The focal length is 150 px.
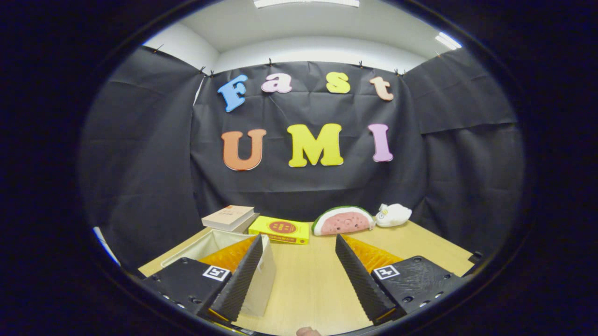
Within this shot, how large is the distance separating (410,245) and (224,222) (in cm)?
77.2

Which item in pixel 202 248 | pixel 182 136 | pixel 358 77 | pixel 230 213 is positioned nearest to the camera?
pixel 202 248

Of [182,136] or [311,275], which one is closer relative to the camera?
[311,275]

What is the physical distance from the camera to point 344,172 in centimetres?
94.6

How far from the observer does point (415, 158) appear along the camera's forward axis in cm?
94.1

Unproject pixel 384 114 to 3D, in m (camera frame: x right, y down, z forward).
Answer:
(0.632, -0.510, 0.976)

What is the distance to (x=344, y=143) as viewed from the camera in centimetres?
96.4

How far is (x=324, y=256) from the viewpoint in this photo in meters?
0.458

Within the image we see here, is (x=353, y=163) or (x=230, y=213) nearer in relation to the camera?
(x=230, y=213)

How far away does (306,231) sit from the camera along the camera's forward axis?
1.996ft

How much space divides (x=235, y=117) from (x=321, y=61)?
966 millimetres

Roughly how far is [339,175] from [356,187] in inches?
5.92

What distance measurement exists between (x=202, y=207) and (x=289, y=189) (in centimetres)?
70.7

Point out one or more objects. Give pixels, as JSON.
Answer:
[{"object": "person", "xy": [309, 332]}, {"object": "desk", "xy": [309, 284]}]

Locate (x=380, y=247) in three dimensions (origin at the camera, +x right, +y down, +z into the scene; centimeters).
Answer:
(30.6, 35.1, 46.8)

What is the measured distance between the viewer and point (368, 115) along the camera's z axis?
97.9 centimetres

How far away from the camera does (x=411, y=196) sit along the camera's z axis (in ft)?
3.052

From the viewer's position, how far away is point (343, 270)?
13.97 inches
